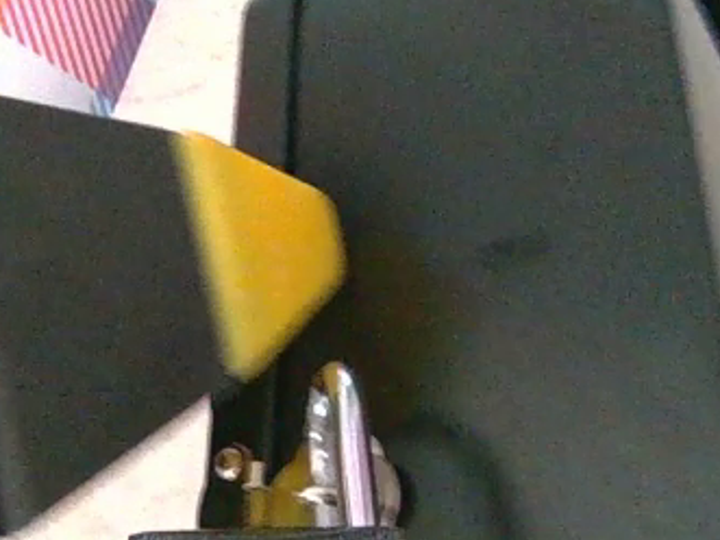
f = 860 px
Operator: is the camera less than 100 millimetres away from point (x=440, y=68)
(Y/N)
Robot: N
Operator: Point (x=125, y=160) is how far from point (x=175, y=255)?
Robot: 14 millimetres
Operator: Point (x=440, y=68) to point (x=183, y=377), how far?
Robot: 65 millimetres
Operator: Depth reading at point (x=5, y=436)?
Robot: 103 millimetres
